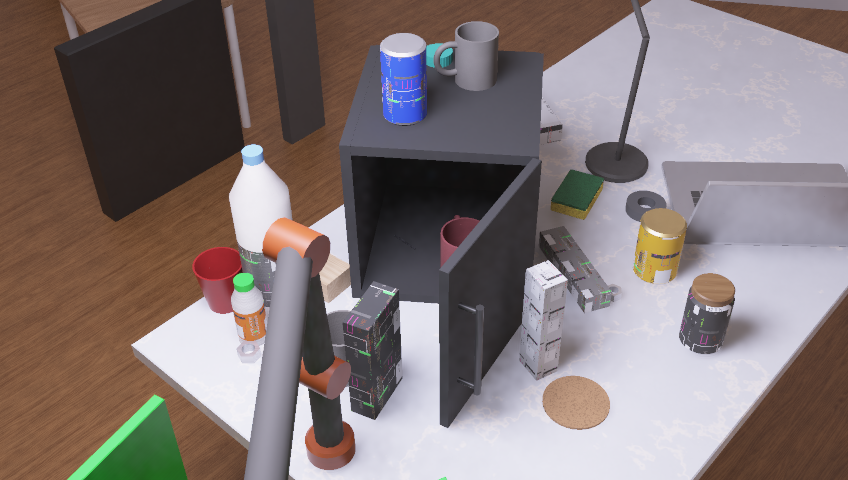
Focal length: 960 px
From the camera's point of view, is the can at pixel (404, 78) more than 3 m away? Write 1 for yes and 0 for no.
0

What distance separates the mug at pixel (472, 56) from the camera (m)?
1.46 m.

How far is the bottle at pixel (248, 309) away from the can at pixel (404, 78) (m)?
0.42 m.

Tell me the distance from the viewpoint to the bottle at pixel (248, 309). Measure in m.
1.46 m.

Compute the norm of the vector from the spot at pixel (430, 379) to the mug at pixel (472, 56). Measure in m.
0.49 m.

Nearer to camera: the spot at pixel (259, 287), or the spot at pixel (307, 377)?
The spot at pixel (307, 377).

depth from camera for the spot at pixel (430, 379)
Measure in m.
1.46 m.

